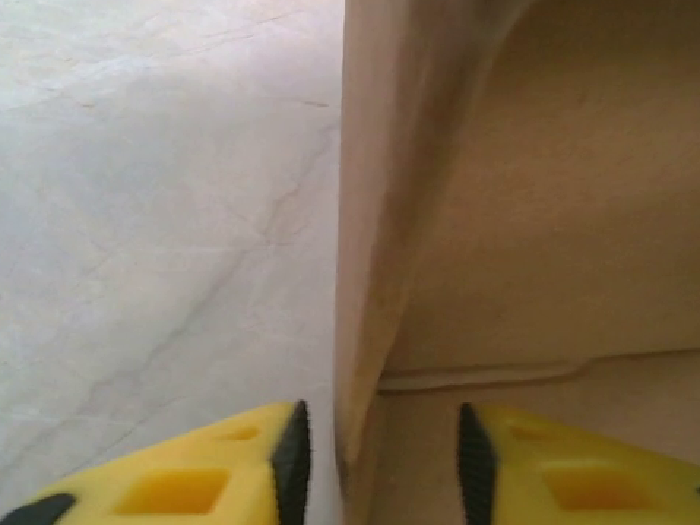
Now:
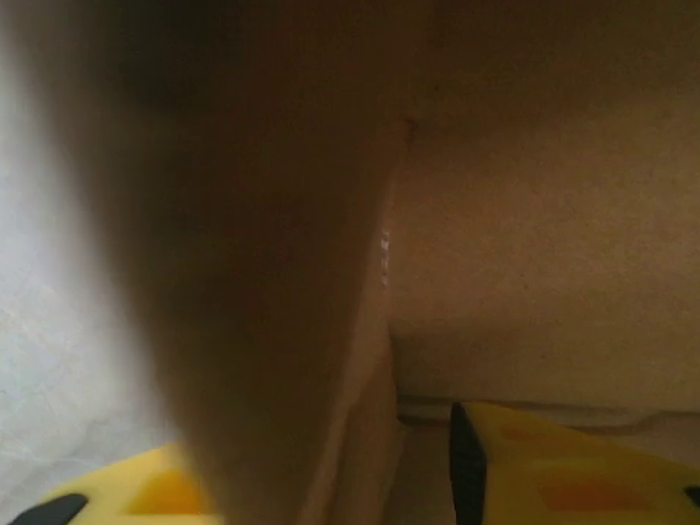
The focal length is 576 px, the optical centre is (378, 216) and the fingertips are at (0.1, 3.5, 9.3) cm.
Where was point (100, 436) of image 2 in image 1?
[104, 395]
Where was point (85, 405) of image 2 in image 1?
[88, 369]
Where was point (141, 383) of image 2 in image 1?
[144, 347]
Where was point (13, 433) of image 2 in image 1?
[19, 398]
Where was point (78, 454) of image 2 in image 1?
[84, 412]
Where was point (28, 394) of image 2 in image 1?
[30, 363]
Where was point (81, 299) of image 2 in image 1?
[72, 277]
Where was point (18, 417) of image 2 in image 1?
[22, 384]
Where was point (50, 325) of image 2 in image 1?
[44, 302]
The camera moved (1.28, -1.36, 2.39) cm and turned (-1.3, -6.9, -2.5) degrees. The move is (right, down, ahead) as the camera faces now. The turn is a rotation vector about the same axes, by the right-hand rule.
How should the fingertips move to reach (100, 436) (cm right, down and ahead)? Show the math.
Same point in image 1: (104, 395)
Lens distortion: small
With the camera's turn undone = (104, 395) rotated by (1.3, 6.9, 2.5) degrees = (180, 363)
Disparity in x = 180 − 100 = 80 px
Pixels from centre = 180 − 378 = -198 px
Depth = (focal length × move right − pixels from centre × move ahead) ÷ disparity = (576 × 1.28 − (-198) × 2.39) ÷ 80 = (737.28 − (-473.22)) ÷ 80 = 1210.5 ÷ 80 = 15.1 cm
Right of the camera = (x − centre x) × depth ÷ focal length = (100 − 378) × 15.1 ÷ 576 = -7.3 cm
Down from the camera = (y − centre y) × depth ÷ focal length = (436 − 216) × 15.1 ÷ 576 = 5.8 cm
Offset = (right, down, depth) − fingertips = (-7.3, 5.8, 15.1) − (0.1, 3.5, 9.3) = (-7.4, 2.3, 5.8) cm
Between the fingers? no
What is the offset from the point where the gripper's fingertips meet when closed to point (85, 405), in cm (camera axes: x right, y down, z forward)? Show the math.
Same point in image 1: (88, 369)
Lens distortion: small
With the camera's turn undone = (88, 369) rotated by (1.3, 6.9, 2.5) degrees = (166, 337)
Disparity in x = 166 − 85 = 81 px
Pixels from centre = 166 − 378 = -212 px
Depth = (focal length × move right − pixels from centre × move ahead) ÷ disparity = (576 × 1.28 − (-212) × 2.39) ÷ 81 = (737.28 − (-506.68)) ÷ 81 = 1243.96 ÷ 81 = 15.4 cm
Right of the camera = (x − centre x) × depth ÷ focal length = (85 − 378) × 15.4 ÷ 576 = -7.8 cm
Down from the camera = (y − centre y) × depth ÷ focal length = (405 − 216) × 15.4 ÷ 576 = 5.1 cm
Offset = (right, down, depth) − fingertips = (-7.8, 5.1, 15.4) − (0.1, 3.5, 9.3) = (-7.9, 1.6, 6.1) cm
Between the fingers? no
